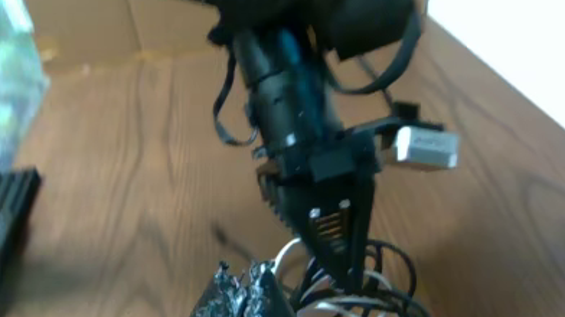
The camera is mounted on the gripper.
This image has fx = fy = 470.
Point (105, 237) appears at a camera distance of 56.6cm.
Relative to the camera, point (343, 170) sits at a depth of 29.5cm.
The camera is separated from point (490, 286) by 48.3cm.
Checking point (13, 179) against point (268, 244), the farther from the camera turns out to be point (13, 179).
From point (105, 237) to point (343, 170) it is 38.4cm.
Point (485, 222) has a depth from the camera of 54.7cm.
